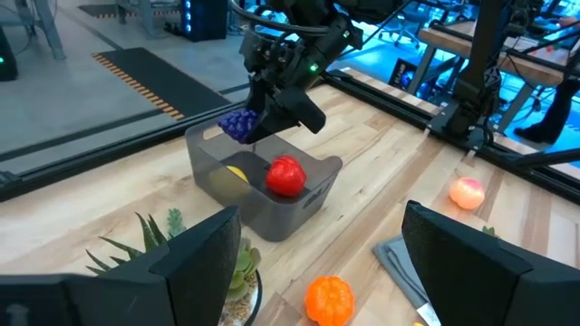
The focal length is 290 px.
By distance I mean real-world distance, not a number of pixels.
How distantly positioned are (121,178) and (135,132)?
1800 millimetres

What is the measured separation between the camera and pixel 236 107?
609 mm

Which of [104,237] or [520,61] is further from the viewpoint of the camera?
[520,61]

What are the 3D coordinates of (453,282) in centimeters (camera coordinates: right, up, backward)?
(4.2, -3.1, -7.7)

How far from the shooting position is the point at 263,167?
1.637 feet

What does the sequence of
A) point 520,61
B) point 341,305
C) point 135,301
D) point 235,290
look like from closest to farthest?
point 135,301 < point 235,290 < point 341,305 < point 520,61

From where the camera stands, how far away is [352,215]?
0.45m

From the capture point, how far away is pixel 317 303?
296 mm

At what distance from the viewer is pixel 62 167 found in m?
0.40

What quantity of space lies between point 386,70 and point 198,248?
3731 millimetres

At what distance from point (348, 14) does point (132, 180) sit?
0.38 meters

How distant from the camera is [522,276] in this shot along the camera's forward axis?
56 mm

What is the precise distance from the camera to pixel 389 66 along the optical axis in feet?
11.63

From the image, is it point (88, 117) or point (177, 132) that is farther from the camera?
point (88, 117)

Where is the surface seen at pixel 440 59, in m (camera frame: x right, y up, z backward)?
(1.233, 0.889, -2.428)

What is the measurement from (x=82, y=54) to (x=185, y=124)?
10.240 feet

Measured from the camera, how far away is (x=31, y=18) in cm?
277.2
